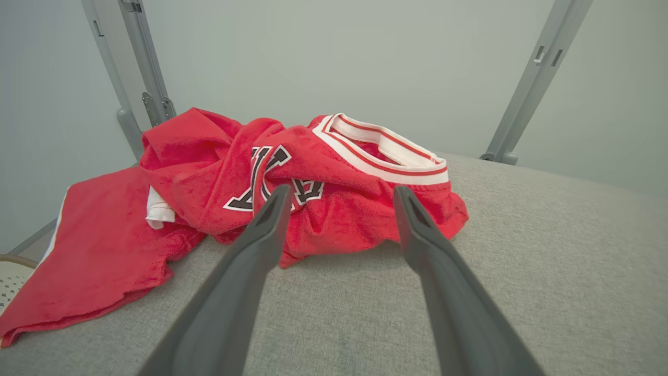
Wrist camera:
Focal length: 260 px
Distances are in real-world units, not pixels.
Query: Measure the straight-line distance from the spot at (349, 321) to the spot at (209, 121).
Result: 21.5 cm
Query: If you stretched a string from the spot at (597, 118) straight to the spot at (119, 291), how long would it be?
Result: 90.5 cm
Query: Along the camera's optical axis, how much farther is the spot at (250, 136) than the spot at (119, 291)?
Result: 6.1 cm
Query: Depth to the spot at (597, 118), please.
Result: 57.5 cm
